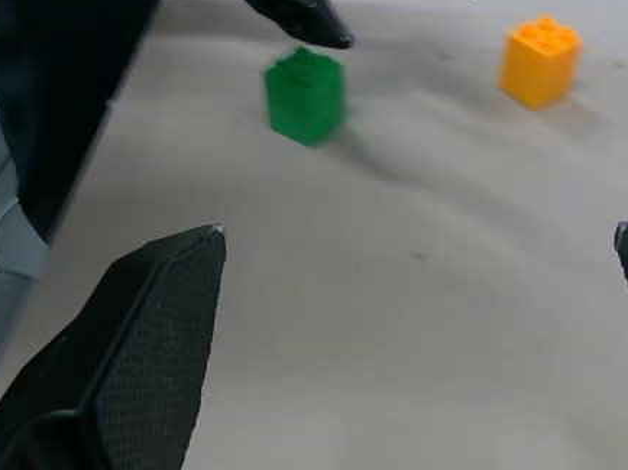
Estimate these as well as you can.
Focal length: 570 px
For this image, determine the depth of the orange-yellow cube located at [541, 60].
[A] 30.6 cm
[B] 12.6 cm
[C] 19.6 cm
[A] 30.6 cm
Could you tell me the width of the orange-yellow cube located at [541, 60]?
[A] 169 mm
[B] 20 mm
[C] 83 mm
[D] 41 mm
[D] 41 mm
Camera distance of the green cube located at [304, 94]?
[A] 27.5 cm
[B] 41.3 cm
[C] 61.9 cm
[A] 27.5 cm
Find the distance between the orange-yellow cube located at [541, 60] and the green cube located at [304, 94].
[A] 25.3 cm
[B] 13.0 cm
[B] 13.0 cm
